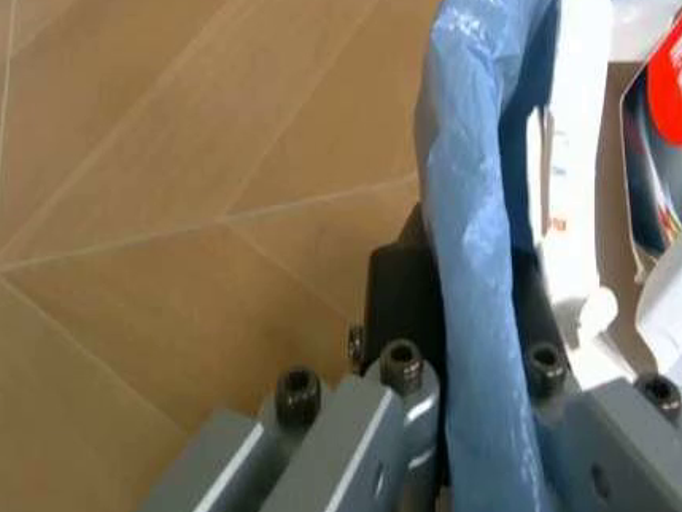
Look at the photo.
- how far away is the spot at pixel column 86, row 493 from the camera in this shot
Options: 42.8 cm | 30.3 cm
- 42.8 cm
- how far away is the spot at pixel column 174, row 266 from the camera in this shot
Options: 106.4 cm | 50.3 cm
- 50.3 cm
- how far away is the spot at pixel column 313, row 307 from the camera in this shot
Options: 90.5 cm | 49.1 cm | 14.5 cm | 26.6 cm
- 49.1 cm
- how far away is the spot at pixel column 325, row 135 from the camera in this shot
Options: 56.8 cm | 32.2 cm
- 56.8 cm
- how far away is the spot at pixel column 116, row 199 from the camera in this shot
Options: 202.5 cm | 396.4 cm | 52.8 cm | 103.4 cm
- 52.8 cm
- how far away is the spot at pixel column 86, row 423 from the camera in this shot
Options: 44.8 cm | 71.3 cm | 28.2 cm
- 44.8 cm
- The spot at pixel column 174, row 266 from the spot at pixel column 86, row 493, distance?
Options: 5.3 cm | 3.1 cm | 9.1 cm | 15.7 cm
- 15.7 cm
